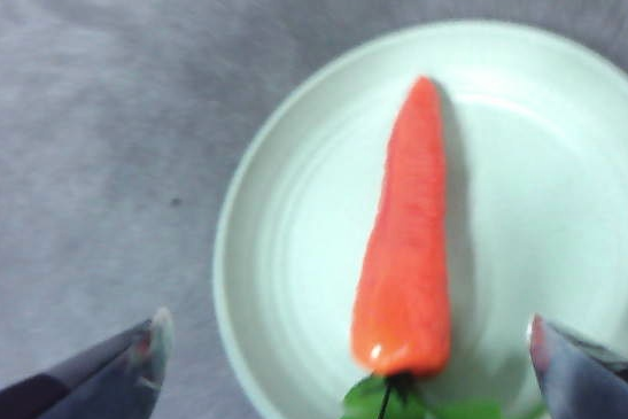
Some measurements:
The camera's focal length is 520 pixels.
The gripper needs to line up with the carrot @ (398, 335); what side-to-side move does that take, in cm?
1.7 cm to the right
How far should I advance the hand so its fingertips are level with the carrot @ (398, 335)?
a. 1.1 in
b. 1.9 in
b
